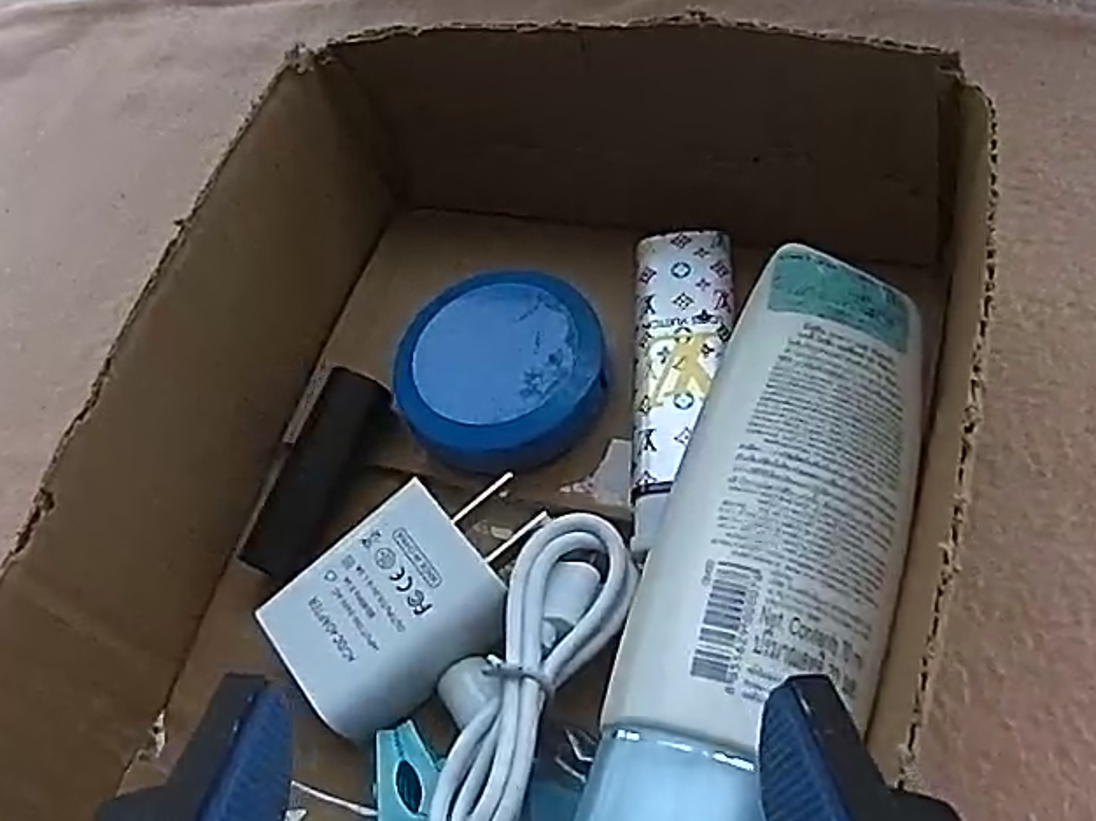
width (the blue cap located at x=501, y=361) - 0.05m
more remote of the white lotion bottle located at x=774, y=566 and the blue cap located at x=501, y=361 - the blue cap
